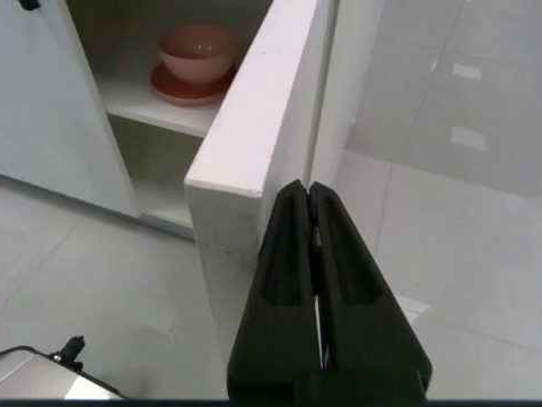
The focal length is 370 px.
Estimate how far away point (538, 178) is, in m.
1.08
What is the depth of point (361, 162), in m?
1.16
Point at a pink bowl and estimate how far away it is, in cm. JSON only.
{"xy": [197, 50], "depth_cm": 71.8}
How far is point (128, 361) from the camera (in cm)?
76.7
